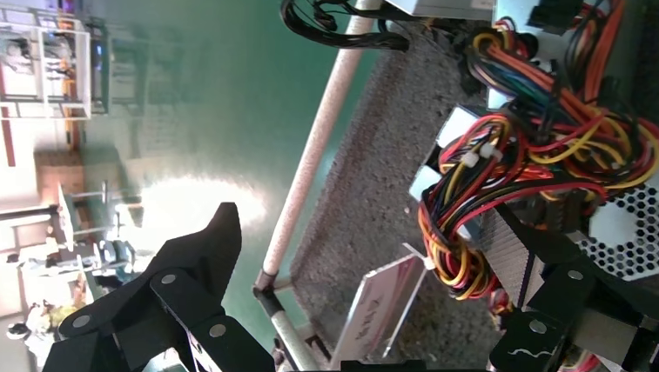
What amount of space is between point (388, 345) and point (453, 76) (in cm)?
40.4

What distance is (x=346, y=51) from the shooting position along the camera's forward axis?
474 millimetres

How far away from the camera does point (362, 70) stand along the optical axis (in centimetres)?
53.2

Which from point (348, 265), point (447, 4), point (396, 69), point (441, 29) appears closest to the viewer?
point (447, 4)

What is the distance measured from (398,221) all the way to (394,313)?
13.8 cm

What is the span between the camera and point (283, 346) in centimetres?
66.6

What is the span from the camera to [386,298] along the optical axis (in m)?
0.513

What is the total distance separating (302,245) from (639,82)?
54.2 cm

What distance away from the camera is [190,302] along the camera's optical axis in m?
0.098

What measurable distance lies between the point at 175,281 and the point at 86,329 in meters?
0.023

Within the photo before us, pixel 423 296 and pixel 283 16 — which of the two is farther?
pixel 423 296

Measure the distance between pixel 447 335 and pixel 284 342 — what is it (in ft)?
0.983

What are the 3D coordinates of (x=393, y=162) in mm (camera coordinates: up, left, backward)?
(32, -90, -528)

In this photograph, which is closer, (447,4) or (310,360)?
(447,4)

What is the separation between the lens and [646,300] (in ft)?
0.320

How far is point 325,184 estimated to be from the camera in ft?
2.085

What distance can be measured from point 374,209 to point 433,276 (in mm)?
130

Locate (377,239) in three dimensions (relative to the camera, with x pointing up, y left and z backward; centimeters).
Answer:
(-8.1, -7.2, -57.1)

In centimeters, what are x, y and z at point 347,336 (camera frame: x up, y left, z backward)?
(-20.7, -2.5, -51.5)

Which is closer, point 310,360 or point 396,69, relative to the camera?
point 396,69

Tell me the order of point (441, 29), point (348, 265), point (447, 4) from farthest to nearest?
point (348, 265), point (441, 29), point (447, 4)

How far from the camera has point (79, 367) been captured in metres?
0.078

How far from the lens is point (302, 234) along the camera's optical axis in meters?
0.703
